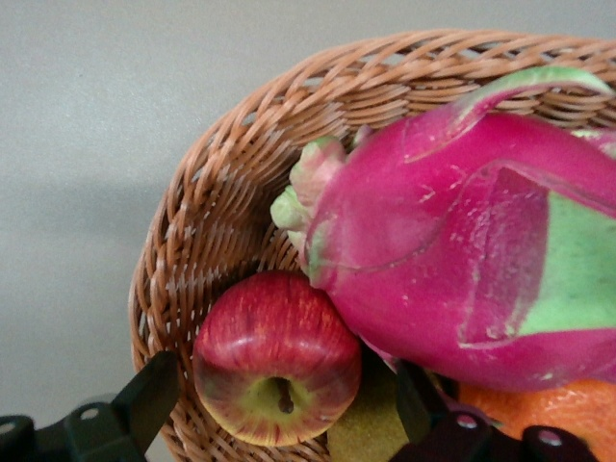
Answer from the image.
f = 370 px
Prompt: Considering only the image's vertical axis, to reach the basket at (207, 221), which way does the apple need to move? Return JSON.
Response: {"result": "up"}

Prompt: To come in line with the gripper, should the basket at (207, 221) be moved right or left in this photo? Return JSON.
Response: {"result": "right"}

